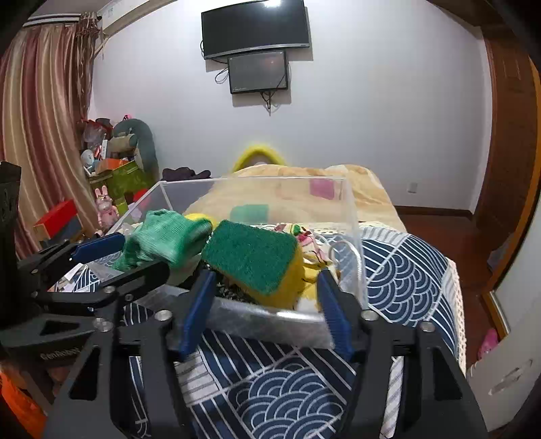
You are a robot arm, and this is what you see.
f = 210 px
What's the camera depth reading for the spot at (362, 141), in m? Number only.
1.33
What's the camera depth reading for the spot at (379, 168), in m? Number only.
1.41
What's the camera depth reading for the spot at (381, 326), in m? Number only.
0.07
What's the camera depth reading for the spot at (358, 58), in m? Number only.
0.99
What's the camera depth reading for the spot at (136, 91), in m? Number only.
1.28
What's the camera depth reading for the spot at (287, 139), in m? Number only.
1.42
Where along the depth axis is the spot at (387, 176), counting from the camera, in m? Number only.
1.43
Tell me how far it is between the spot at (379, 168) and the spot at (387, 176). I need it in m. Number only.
0.10
